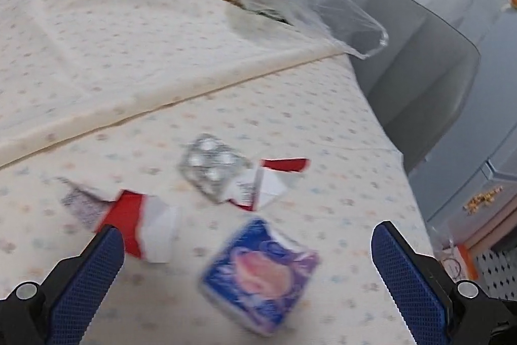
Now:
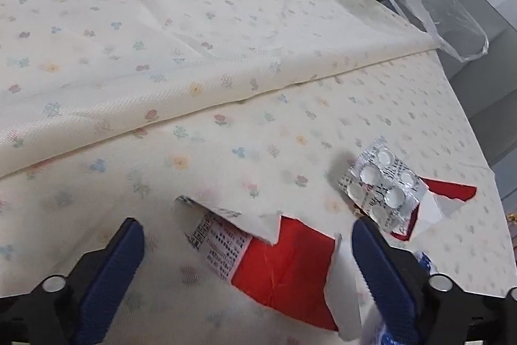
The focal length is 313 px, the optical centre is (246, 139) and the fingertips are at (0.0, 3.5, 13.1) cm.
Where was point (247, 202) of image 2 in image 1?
[112, 186]
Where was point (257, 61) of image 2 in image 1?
[127, 93]
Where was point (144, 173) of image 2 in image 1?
[48, 173]
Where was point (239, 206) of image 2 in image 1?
[105, 189]
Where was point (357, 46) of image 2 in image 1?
[228, 67]
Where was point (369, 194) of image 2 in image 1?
[197, 173]
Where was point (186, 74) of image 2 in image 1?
[72, 110]
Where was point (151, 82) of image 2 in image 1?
[51, 117]
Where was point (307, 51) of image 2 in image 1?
[172, 79]
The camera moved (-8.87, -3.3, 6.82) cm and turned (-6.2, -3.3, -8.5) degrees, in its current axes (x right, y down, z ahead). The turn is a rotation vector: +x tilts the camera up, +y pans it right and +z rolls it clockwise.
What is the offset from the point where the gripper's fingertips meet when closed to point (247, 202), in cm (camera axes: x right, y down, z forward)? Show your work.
Same point in image 1: (112, 186)
Lens distortion: too large to triangulate
Depth ~ 14.9 cm
Right of the camera = (x - centre x) * depth / focal length = (247 - 246) * 14.9 / 313 = 0.0 cm
Down from the camera = (y - centre y) * depth / focal length = (202 - 139) * 14.9 / 313 = 3.0 cm
From the fingertips = (right, down, depth) - fingertips = (0.0, 3.0, 14.9) - (0.0, 3.5, 13.1) = (0.0, -0.5, 1.8) cm
Would the fingertips close on that exact spot? no
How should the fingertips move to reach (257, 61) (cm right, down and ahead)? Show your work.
Same point in image 1: (127, 93)
Lens distortion: too large to triangulate
Depth ~ 18.4 cm
Right of the camera = (x - centre x) * depth / focal length = (257 - 246) * 18.4 / 313 = 0.6 cm
Down from the camera = (y - centre y) * depth / focal length = (61 - 139) * 18.4 / 313 = -4.6 cm
From the fingertips = (right, down, depth) - fingertips = (0.6, -4.6, 18.4) - (0.0, 3.5, 13.1) = (0.6, -8.1, 5.3) cm
Would the fingertips close on that exact spot? no
